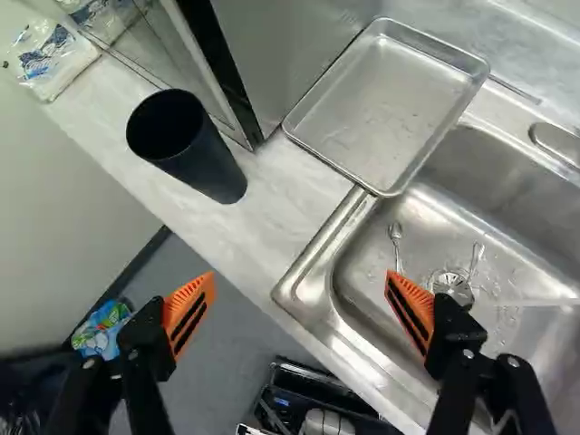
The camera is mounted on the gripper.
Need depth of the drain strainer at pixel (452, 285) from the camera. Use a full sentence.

The drain strainer at pixel (452, 285) is at a depth of 515 mm.

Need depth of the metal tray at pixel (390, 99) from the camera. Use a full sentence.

The metal tray at pixel (390, 99) is at a depth of 399 mm.

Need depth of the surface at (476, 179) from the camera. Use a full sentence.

The surface at (476, 179) is at a depth of 452 mm.

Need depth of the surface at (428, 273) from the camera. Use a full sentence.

The surface at (428, 273) is at a depth of 526 mm.

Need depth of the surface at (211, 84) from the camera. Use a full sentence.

The surface at (211, 84) is at a depth of 242 mm.

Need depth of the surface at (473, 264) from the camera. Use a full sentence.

The surface at (473, 264) is at a depth of 516 mm.

